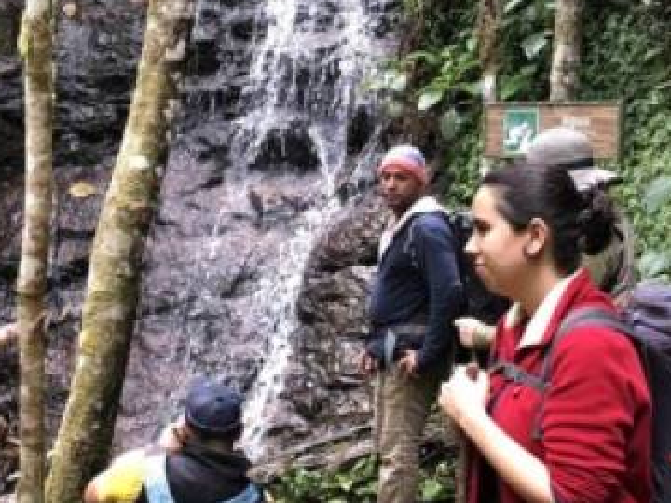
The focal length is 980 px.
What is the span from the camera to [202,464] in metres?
3.92

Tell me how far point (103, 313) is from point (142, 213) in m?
0.51

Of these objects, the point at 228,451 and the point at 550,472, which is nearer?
the point at 550,472

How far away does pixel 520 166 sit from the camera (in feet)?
7.10

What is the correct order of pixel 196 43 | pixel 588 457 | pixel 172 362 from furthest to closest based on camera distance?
1. pixel 196 43
2. pixel 172 362
3. pixel 588 457

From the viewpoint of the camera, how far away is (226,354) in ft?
27.4

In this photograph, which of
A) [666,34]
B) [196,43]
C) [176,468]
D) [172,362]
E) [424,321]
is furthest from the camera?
[196,43]

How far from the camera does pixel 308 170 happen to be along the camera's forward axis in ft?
31.8

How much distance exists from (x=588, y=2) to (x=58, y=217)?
5.44m

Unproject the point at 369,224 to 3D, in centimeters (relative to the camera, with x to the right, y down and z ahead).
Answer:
(31, -25, 871)

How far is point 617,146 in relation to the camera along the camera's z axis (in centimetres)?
449

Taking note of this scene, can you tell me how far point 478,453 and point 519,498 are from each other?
165 mm

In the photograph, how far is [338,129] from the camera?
32.1ft

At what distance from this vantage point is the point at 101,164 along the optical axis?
34.0 feet

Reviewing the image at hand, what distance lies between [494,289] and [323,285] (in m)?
6.17

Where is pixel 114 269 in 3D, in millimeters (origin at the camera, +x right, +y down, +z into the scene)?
(-1047, 82, 4637)

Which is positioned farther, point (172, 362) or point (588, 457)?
point (172, 362)

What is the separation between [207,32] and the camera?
35.7 ft

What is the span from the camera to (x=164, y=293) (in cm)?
900

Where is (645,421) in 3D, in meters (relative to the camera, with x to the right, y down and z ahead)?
(0.64, 0.35, 2.03)

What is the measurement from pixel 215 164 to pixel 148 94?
207 inches

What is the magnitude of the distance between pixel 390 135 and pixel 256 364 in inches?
105

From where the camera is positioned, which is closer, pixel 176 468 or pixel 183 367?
pixel 176 468
